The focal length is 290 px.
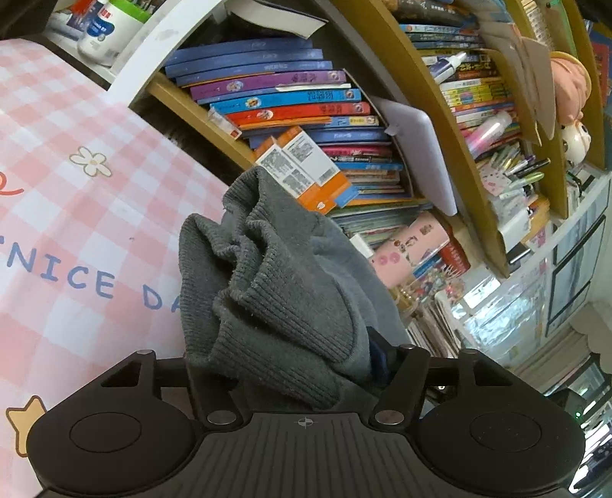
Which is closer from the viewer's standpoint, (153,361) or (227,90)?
(153,361)

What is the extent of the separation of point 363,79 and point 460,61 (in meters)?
0.183

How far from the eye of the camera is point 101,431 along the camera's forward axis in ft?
0.147

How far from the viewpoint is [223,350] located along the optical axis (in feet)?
0.259

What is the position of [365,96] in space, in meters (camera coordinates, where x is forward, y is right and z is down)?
(0.401, 0.096, -0.272)

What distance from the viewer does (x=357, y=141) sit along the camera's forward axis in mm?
448

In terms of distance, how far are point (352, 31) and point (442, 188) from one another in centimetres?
30.9

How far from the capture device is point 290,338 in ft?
0.299

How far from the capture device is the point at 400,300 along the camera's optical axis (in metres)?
0.624

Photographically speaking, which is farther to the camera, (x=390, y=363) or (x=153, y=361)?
(x=390, y=363)

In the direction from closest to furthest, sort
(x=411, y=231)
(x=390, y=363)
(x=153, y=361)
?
1. (x=153, y=361)
2. (x=390, y=363)
3. (x=411, y=231)

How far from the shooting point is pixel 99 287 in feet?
0.391

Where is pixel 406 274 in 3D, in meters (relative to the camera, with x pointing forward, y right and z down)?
(0.542, 0.198, 0.021)

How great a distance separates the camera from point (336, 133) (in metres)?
0.432

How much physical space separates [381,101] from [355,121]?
0.061 m

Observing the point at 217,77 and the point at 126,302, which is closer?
the point at 126,302

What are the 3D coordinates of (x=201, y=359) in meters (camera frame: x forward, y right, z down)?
(0.085, -0.034, 0.031)

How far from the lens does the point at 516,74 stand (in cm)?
34.9

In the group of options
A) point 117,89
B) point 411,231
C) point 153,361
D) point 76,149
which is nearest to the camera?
point 153,361

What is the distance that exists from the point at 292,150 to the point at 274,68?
134 millimetres

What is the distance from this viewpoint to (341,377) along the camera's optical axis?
3.88 inches

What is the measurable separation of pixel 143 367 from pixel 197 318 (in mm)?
26

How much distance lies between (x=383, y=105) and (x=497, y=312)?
1.605 m
